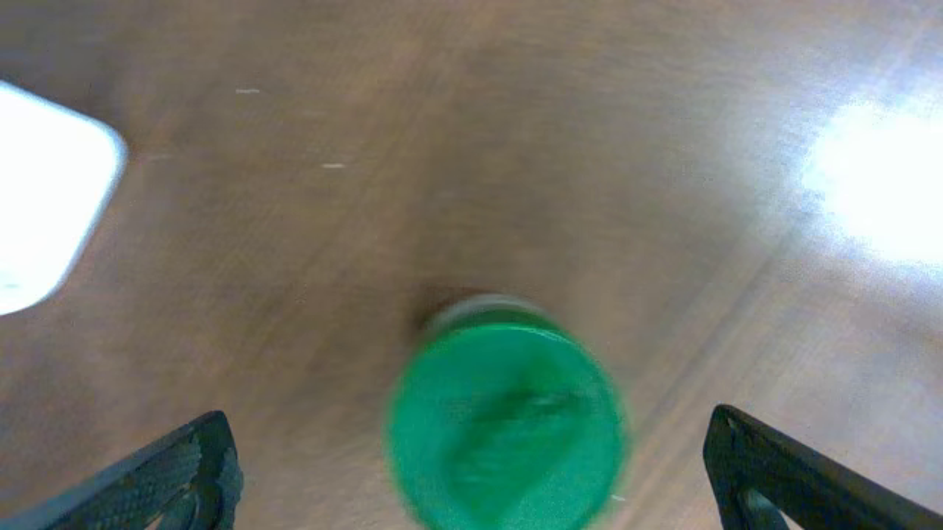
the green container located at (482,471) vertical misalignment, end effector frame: 1.6 inches down
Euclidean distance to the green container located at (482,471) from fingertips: 1.9 inches
